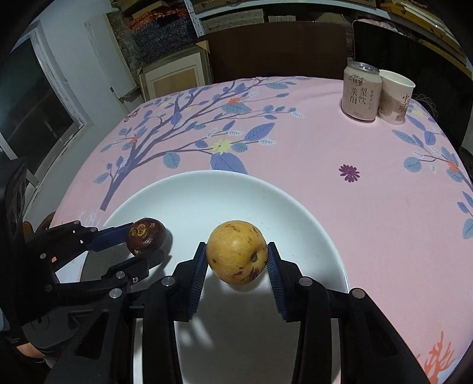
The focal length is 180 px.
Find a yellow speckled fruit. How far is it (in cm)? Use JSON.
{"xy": [237, 250], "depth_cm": 10.5}
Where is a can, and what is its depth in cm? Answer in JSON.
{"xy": [362, 79], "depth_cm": 16.9}
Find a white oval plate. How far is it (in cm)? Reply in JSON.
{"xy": [237, 339], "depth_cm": 11.3}
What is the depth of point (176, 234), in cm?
17.6
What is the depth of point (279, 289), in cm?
8.0
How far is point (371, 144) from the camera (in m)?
0.195
